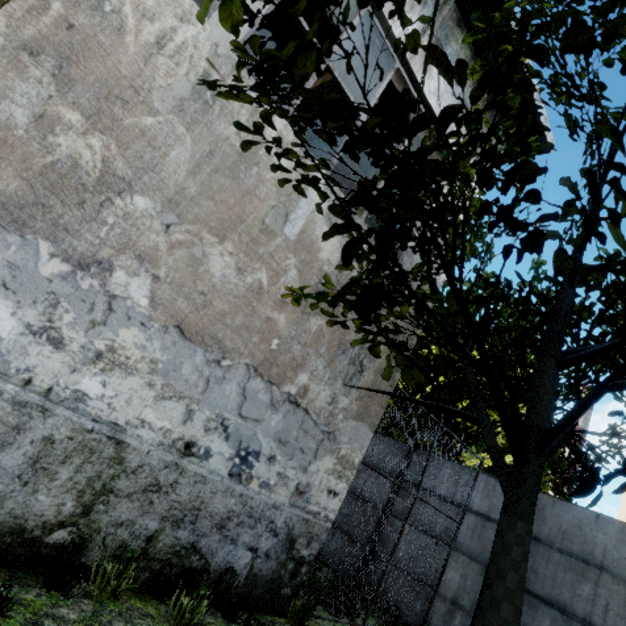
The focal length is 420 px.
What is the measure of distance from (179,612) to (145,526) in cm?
97

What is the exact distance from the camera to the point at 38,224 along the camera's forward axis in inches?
149

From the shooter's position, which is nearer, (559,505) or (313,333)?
(313,333)

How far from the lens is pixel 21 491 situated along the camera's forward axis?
383 cm

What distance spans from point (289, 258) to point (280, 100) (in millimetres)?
2919

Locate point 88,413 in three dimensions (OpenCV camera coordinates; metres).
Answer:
(-2.12, 0.96, 4.13)

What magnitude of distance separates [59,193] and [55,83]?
0.93m

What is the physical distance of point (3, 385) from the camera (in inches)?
146

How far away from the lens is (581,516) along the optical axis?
7848 millimetres

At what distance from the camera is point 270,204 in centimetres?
525

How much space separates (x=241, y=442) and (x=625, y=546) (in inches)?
288

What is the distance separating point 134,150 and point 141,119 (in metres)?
0.32

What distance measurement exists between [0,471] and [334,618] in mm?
5701

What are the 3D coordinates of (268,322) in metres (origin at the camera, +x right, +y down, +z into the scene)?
(-0.54, 0.13, 5.36)

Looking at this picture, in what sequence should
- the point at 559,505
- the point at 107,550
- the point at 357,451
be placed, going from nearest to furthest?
the point at 107,550 < the point at 357,451 < the point at 559,505

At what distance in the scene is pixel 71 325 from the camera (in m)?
3.99

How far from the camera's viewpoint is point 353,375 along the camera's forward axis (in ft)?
21.0

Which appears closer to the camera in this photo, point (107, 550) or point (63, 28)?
point (63, 28)

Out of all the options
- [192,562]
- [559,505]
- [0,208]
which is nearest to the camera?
[0,208]

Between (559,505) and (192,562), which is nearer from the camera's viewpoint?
(192,562)

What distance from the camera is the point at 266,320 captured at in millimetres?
5334

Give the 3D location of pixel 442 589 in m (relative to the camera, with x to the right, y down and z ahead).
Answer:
(2.81, 5.99, 8.80)

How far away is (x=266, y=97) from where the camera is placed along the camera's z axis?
2.68m
